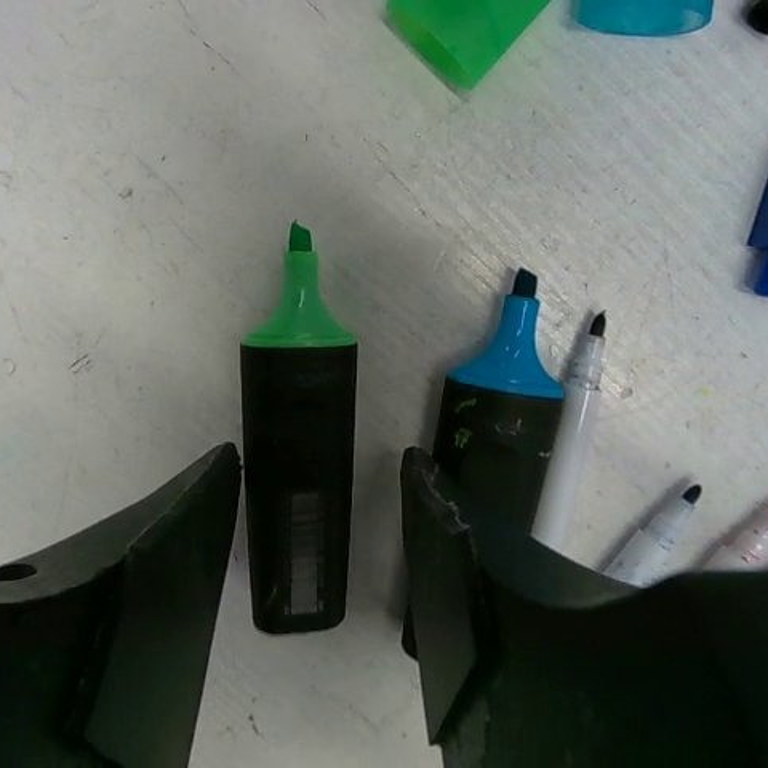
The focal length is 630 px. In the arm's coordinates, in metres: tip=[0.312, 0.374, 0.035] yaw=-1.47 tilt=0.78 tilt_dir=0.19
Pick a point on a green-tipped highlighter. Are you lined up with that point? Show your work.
Green-tipped highlighter: pixel (300, 360)
Going straight down, the gripper lands at: (317, 463)
Offset right in the picture ≈ -0.004 m
Offset up in the picture ≈ 0.024 m
Picture right, in the arm's axes = (cos(yaw), sin(yaw)) = (cos(-1.47), sin(-1.47)) = (0.101, -0.995)
Picture up, in the arm's axes = (-sin(yaw), cos(yaw)) = (0.995, 0.101)
Move = offset right × picture right + offset up × picture up = -0.004 × (0.101, -0.995) + 0.024 × (0.995, 0.101) = (0.023, 0.006) m
New position = tip + move = (0.312, 0.374) + (0.023, 0.006) = (0.335, 0.380) m
Distance to move = √(0.023² + 0.006²) = 0.024 m
Lined up (within 0.02 m)? 0.024 ≥ 0.02, so no
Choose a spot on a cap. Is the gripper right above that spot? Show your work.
Cap: pixel (669, 23)
Going straight down, the gripper lands at: (317, 463)
Offset right in the picture ≈ 0.075 m
Offset up in the picture ≈ 0.097 m
Picture right, in the arm's axes = (cos(yaw), sin(yaw)) = (cos(-1.47), sin(-1.47)) = (0.101, -0.995)
Picture up, in the arm's axes = (-sin(yaw), cos(yaw)) = (0.995, 0.101)
Move = offset right × picture right + offset up × picture up = 0.075 × (0.101, -0.995) + 0.097 × (0.995, 0.101) = (0.104, -0.065) m
New position = tip + move = (0.312, 0.374) + (0.104, -0.065) = (0.416, 0.309) m
Distance to move = √(0.104² + (-0.065)²) = 0.123 m
Lined up (within 0.02 m)? 0.123 ≥ 0.02, so no
